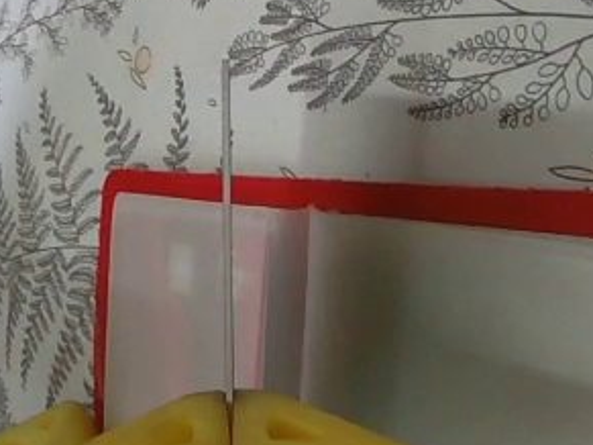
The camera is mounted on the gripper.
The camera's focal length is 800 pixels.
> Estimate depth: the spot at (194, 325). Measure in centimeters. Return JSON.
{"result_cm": 16.9}
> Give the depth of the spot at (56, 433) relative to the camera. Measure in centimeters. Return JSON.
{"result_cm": 18.6}
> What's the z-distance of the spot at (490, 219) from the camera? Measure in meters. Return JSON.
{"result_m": 0.129}
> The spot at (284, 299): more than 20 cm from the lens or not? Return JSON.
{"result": false}
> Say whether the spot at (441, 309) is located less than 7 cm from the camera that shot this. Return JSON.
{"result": false}
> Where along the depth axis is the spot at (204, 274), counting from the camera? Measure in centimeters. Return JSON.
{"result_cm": 16.7}
